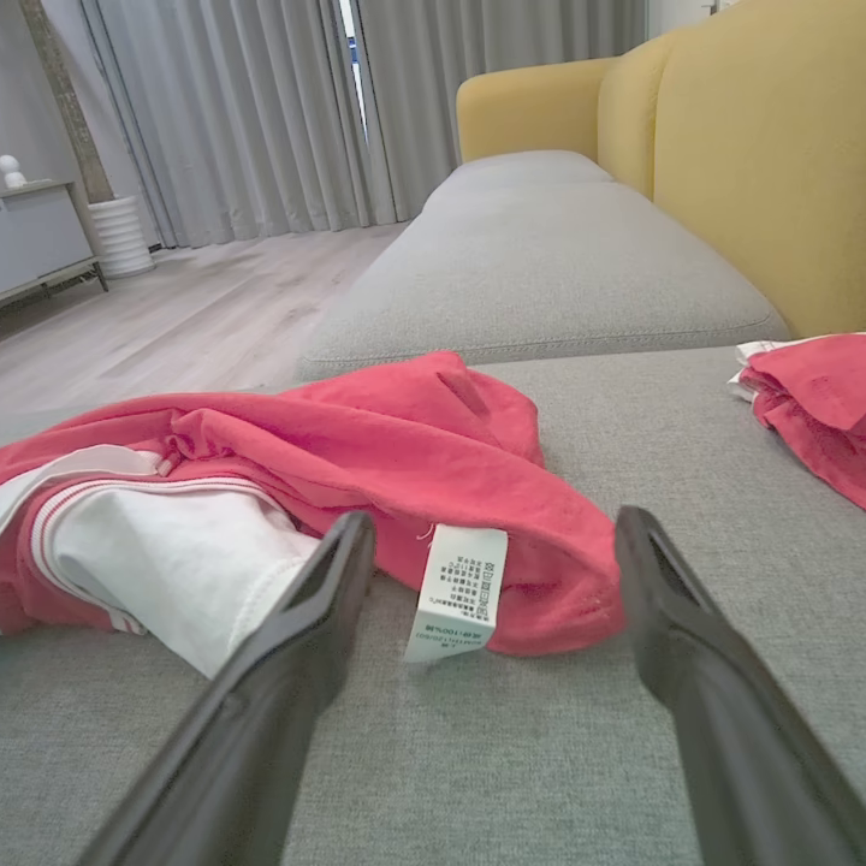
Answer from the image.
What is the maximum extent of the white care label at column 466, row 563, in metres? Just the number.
0.04
